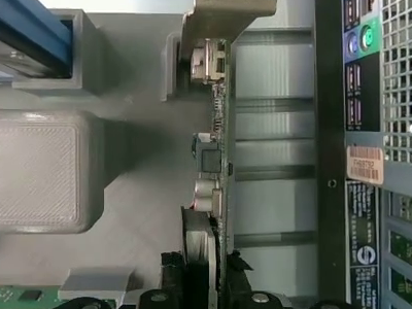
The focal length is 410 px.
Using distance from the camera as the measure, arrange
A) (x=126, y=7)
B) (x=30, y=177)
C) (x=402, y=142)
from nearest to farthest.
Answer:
1. (x=30, y=177)
2. (x=402, y=142)
3. (x=126, y=7)

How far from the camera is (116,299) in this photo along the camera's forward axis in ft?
0.689

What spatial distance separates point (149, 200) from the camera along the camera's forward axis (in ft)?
0.769

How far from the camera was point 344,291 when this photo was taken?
0.766ft

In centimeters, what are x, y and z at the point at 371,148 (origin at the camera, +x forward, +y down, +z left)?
(19.8, -0.3, -7.9)

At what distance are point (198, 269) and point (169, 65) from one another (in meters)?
0.098

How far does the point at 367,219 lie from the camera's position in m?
0.231

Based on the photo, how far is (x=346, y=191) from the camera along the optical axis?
230 mm

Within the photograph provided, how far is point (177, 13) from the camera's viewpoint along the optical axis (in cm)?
23.3

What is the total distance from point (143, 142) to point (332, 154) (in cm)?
10.6

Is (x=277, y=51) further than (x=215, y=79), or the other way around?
(x=277, y=51)

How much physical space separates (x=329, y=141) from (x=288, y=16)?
7.8 centimetres

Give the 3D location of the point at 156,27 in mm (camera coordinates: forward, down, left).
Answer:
(228, -73, 28)

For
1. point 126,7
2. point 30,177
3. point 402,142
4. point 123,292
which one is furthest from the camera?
point 126,7

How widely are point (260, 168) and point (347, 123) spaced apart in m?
0.055

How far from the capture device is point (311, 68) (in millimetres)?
241

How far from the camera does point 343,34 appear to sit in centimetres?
22.2

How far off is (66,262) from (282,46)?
0.178m

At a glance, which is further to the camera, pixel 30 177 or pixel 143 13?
pixel 143 13

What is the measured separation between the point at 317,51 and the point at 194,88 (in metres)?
0.071

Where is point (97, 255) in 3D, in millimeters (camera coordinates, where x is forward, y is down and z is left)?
(233, 59, 63)

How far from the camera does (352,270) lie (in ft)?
0.764

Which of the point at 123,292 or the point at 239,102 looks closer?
the point at 123,292
